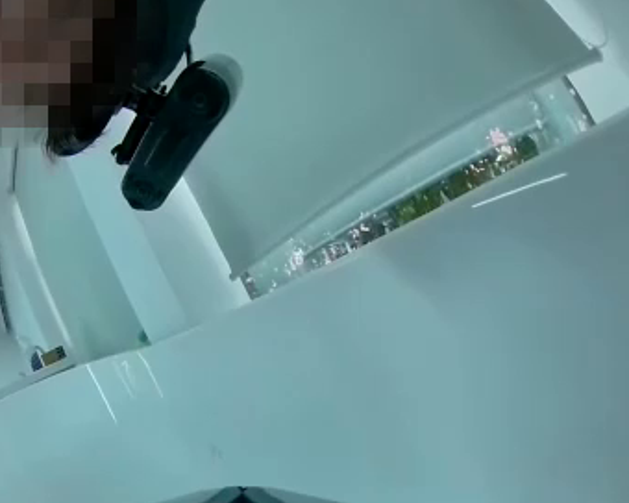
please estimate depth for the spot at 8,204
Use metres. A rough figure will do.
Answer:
That's 1.37 m.
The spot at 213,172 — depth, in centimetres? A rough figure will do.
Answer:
Estimated at 60 cm.
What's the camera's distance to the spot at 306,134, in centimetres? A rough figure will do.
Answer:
Maybe 49 cm.
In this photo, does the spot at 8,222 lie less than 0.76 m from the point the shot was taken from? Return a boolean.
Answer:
False
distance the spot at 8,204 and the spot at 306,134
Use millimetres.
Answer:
Best guess: 2342 mm.
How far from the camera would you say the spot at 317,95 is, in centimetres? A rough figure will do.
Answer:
The depth is 48 cm.
